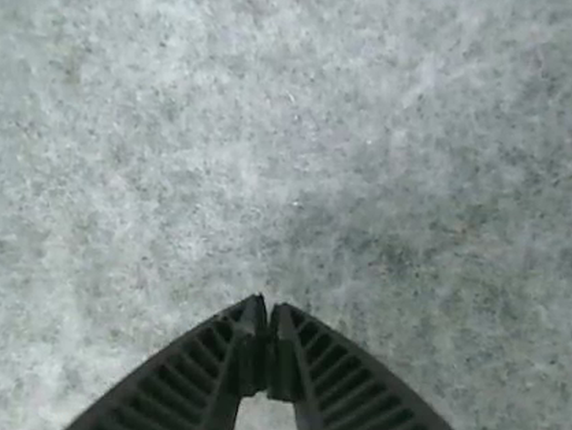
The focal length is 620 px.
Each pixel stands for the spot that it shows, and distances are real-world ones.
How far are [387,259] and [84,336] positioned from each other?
72 millimetres

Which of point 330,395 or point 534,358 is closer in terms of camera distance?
point 330,395

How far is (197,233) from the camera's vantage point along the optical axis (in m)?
0.14

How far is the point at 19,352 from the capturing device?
0.15 metres

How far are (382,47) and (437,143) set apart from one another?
2.6cm

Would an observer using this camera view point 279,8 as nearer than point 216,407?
No

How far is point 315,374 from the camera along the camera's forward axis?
0.356 feet

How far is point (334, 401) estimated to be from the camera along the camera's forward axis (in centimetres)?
10.1

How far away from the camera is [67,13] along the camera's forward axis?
6.02 inches

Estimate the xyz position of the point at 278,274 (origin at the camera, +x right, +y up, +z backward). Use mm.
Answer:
(-2, -14, -141)

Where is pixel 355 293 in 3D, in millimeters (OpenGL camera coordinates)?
(16, -18, -138)

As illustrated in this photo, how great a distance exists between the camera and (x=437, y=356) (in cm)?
13.5

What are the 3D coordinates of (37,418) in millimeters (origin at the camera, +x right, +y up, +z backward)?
(-57, -47, -145)

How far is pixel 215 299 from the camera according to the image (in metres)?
0.14

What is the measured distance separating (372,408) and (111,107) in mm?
95

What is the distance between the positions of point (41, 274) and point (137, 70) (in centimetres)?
5.3

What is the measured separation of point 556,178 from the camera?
0.443 ft

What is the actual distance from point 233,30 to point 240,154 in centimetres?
3.0

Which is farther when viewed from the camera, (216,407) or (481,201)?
(481,201)

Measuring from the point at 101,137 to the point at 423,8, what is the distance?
0.08 m

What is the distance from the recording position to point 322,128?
0.468 feet
